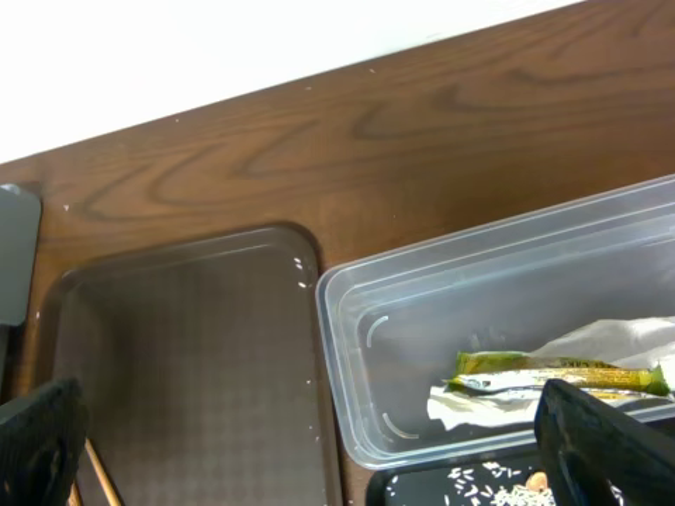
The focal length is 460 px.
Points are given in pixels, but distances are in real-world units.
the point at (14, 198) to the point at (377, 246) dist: 41 cm
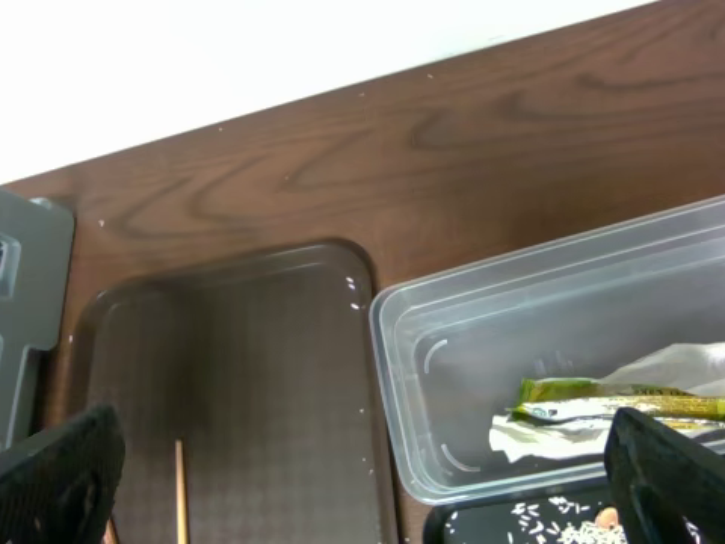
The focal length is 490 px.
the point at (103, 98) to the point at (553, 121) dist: 45 cm
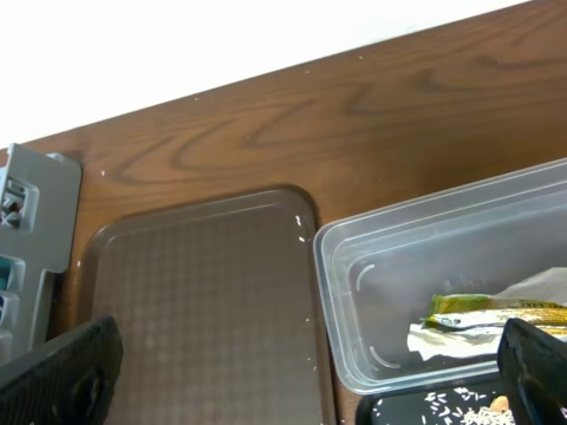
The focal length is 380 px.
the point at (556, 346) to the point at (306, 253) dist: 35 cm
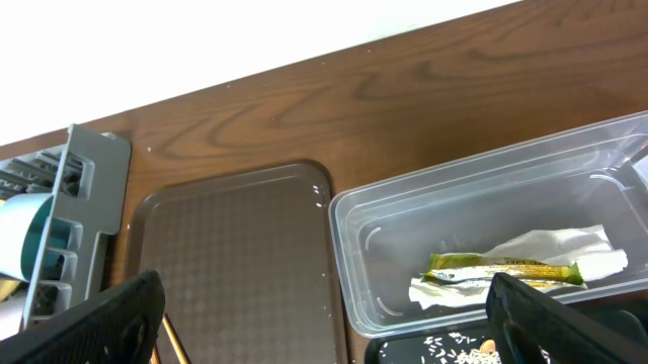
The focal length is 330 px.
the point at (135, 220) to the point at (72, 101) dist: 25 cm
